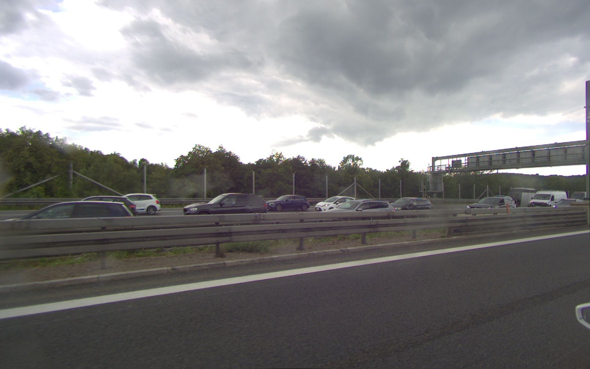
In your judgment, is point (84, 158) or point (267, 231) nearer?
point (267, 231)

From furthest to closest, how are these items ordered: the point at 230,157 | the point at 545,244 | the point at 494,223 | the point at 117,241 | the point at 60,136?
the point at 230,157, the point at 60,136, the point at 494,223, the point at 545,244, the point at 117,241

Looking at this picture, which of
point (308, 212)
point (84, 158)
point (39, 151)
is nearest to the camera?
point (308, 212)

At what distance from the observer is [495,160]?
46.9 meters

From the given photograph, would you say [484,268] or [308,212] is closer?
[484,268]

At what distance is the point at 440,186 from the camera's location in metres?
55.7

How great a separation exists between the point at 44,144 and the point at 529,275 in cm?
6061

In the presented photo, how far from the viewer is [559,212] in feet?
45.6

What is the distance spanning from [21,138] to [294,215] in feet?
183

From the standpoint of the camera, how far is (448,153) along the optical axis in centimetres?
5346

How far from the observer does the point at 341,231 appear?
7456 millimetres

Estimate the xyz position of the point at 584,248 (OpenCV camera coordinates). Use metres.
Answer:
(7.78, 1.62, 8.21)

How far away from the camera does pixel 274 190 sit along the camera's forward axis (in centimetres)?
6617

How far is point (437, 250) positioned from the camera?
300 inches

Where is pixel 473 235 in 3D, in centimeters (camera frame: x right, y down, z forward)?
(587, 156, 1008)

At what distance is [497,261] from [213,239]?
594cm

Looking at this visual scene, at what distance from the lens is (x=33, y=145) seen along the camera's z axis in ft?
153

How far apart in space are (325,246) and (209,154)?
63812mm

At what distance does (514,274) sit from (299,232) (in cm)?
415

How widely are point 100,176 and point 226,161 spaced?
4140cm

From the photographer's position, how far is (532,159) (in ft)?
140

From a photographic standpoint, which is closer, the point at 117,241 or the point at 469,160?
the point at 117,241

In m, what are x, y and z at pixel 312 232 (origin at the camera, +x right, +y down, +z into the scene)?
(0.35, 1.03, 7.01)
